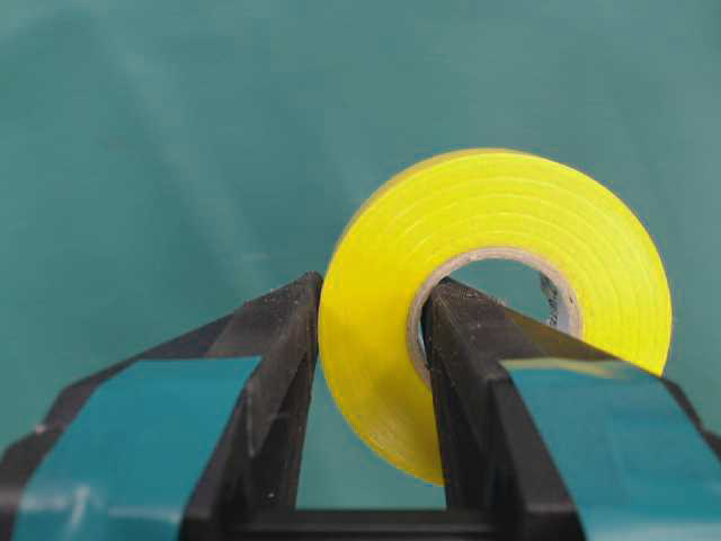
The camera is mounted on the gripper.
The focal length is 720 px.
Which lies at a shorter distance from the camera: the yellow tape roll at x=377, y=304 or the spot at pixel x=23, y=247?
It's the yellow tape roll at x=377, y=304.
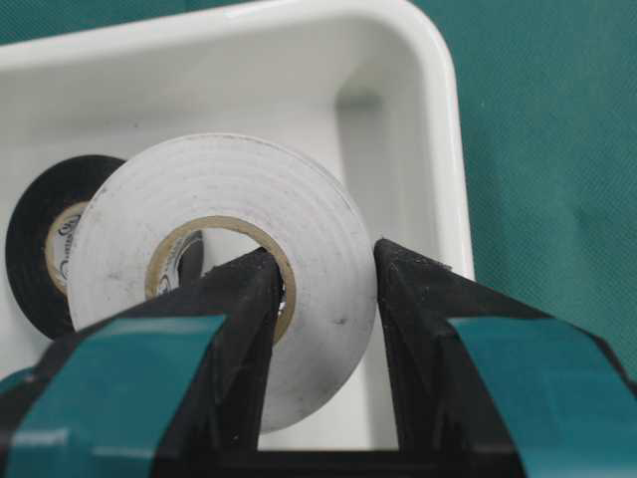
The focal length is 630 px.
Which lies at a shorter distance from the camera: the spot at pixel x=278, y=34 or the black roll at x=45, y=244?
It's the spot at pixel x=278, y=34.
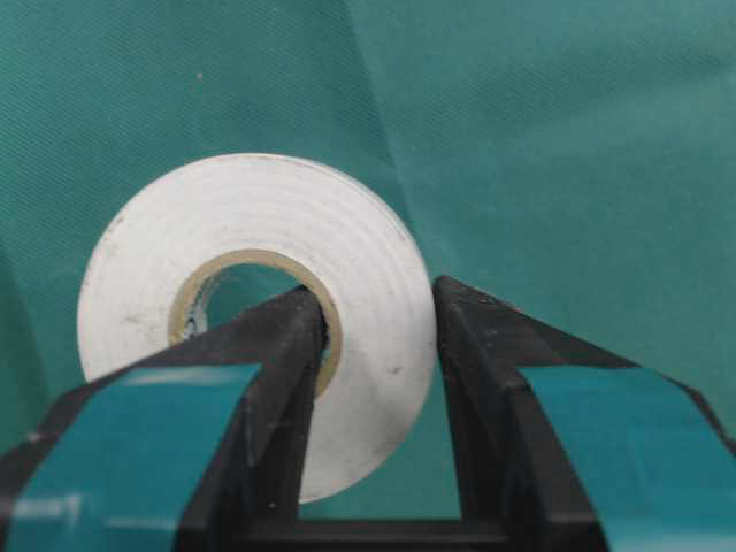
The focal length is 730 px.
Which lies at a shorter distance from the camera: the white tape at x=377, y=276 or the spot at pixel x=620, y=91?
It's the white tape at x=377, y=276.
